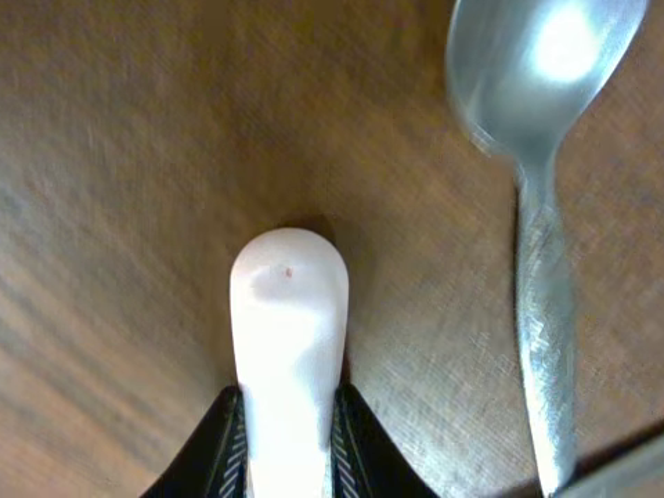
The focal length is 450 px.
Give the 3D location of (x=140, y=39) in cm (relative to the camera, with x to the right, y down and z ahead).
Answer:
(-3.3, -3.6, 7.4)

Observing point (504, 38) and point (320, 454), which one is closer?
point (504, 38)

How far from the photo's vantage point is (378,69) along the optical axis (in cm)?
7.8

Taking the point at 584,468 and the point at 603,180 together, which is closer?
the point at 603,180

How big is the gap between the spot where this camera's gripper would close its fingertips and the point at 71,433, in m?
0.051

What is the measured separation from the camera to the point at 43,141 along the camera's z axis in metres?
0.078

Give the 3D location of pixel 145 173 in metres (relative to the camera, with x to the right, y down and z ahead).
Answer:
(-0.035, -0.014, 0.081)

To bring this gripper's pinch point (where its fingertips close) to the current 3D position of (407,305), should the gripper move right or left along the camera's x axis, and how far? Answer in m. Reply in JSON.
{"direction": "right", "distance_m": 0.024}

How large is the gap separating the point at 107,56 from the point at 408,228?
2.46 inches

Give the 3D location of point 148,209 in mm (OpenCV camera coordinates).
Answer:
(-35, -8, 83)

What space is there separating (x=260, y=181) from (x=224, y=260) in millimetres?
17

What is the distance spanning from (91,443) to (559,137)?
0.116 m

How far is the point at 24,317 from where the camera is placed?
88 mm

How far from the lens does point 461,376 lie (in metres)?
0.098

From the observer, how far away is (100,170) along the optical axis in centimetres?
8.0

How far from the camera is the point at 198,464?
0.061 metres

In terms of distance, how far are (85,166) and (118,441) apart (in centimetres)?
6.3

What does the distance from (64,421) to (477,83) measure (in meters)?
0.110

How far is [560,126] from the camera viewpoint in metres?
0.082

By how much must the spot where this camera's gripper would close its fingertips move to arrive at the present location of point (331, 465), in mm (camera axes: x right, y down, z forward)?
(9, 13, 3)

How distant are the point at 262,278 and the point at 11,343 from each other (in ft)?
0.189

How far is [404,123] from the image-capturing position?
0.268 feet

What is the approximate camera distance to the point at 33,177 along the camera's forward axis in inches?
3.14

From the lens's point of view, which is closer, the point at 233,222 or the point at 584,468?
the point at 233,222
